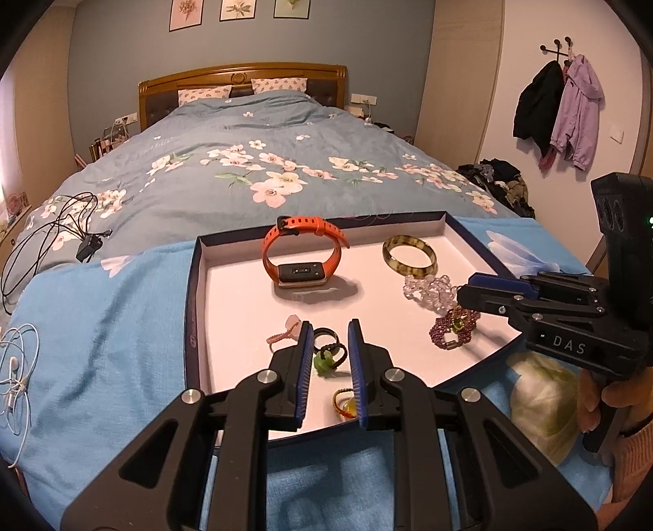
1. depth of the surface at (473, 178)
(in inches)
56.7 inches
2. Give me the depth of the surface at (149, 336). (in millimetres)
158 millimetres
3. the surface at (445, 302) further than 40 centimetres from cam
nope
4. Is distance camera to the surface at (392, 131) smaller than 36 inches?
nope
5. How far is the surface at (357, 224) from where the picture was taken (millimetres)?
269 millimetres
